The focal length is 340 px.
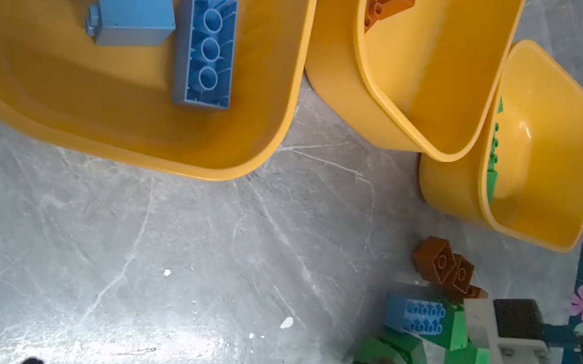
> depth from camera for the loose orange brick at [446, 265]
39.6 centimetres
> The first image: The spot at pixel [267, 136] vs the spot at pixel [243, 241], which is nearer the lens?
the spot at pixel [267, 136]
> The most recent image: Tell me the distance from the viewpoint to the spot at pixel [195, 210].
22.4 centimetres
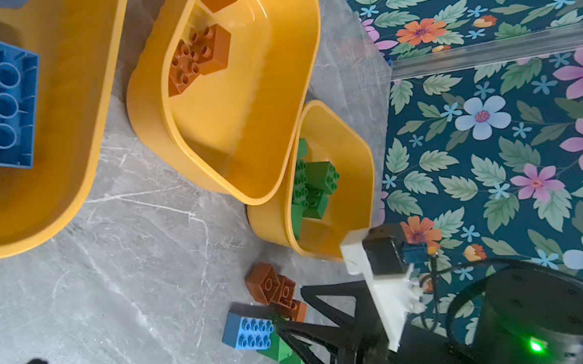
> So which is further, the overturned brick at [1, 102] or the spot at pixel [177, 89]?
the spot at pixel [177, 89]
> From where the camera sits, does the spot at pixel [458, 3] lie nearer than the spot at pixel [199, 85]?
no
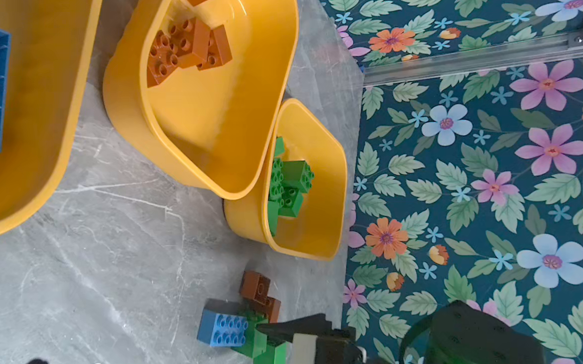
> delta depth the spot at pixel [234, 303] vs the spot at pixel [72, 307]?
19.1 centimetres
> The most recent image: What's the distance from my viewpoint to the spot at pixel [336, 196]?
55.9 centimetres
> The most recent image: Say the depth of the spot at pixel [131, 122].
21.9 centimetres
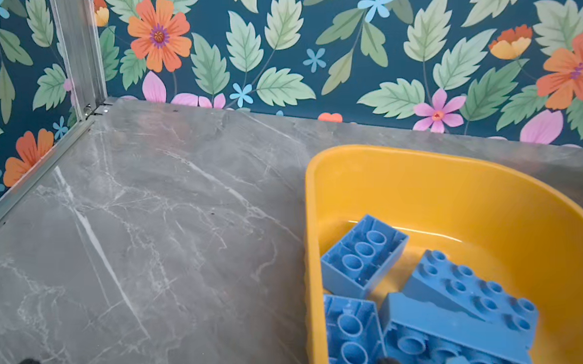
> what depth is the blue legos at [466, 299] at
22.9 centimetres
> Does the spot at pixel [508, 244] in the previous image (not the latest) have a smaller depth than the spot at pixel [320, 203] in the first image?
no
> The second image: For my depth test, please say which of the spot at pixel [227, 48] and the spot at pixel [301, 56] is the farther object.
the spot at pixel [301, 56]
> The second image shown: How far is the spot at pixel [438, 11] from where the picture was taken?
70.7 centimetres
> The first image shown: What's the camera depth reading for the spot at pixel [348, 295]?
33.2 centimetres
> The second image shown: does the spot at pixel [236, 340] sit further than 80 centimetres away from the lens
no
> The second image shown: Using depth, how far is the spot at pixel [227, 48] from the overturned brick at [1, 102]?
18.9 centimetres
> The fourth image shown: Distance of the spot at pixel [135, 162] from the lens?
31.7 centimetres
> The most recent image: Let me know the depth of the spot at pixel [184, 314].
20.0 centimetres
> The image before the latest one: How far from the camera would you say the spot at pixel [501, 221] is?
76.7 centimetres
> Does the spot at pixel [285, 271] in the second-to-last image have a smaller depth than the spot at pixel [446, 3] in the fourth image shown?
no
